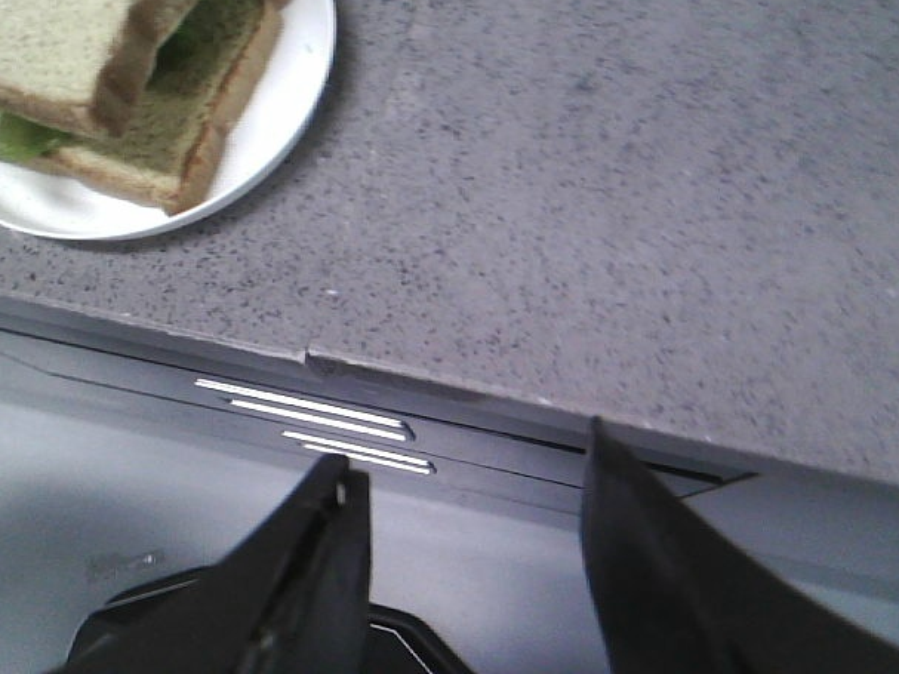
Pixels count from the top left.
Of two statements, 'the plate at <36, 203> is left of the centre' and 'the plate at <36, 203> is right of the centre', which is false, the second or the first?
the second
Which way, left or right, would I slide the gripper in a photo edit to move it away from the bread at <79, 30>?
right
